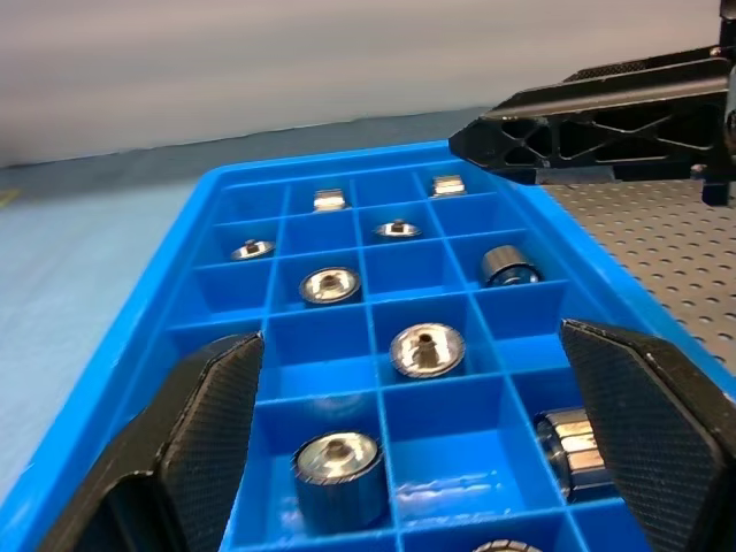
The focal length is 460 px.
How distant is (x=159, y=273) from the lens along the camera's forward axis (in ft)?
0.733

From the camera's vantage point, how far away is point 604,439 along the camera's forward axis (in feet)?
0.288

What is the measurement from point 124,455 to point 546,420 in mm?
152

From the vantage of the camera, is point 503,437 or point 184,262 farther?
point 184,262

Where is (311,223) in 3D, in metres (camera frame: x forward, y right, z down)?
(0.294, -0.037, -0.036)

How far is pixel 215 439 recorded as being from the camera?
75 millimetres

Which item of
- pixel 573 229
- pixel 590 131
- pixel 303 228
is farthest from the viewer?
pixel 303 228

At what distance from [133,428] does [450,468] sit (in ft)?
0.489

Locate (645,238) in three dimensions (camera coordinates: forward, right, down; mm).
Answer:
(328, 201, -30)

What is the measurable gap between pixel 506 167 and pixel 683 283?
0.209 m

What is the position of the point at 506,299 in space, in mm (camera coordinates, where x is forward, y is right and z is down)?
(223, 67, 10)

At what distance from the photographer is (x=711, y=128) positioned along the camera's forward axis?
0.109 metres

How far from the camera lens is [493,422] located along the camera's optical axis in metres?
0.193

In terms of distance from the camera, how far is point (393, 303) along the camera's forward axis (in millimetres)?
221

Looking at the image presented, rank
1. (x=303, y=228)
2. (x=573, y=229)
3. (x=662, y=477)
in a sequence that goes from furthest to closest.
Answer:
1. (x=303, y=228)
2. (x=573, y=229)
3. (x=662, y=477)

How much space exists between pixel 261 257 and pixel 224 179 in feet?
0.275

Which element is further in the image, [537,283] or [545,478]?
[537,283]

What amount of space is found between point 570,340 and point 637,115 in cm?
6.0

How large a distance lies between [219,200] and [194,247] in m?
0.066

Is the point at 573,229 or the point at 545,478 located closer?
the point at 545,478

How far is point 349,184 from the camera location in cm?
33.0

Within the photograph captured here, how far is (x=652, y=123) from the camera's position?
11.3cm

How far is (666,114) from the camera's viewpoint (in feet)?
0.362
